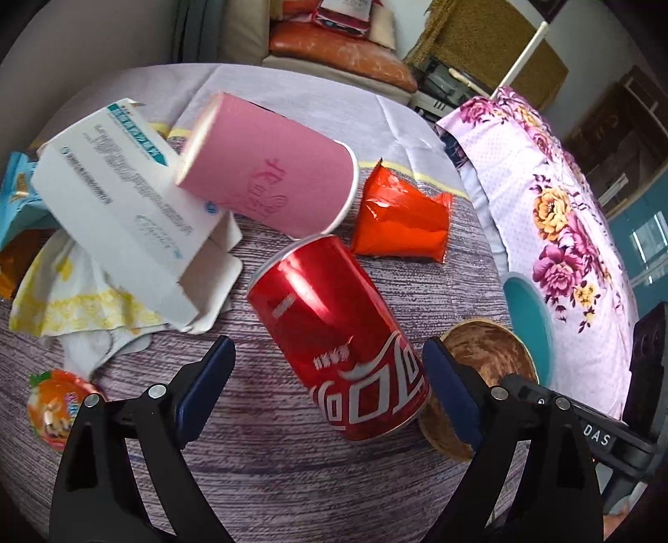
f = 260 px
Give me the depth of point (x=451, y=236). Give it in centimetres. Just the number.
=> 24.0
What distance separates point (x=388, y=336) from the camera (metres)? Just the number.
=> 0.106
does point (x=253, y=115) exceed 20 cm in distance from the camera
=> No.
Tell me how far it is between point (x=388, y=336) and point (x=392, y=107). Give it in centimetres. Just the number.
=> 38.2
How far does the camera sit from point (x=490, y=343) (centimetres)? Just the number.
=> 16.1
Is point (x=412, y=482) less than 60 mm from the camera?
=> No.
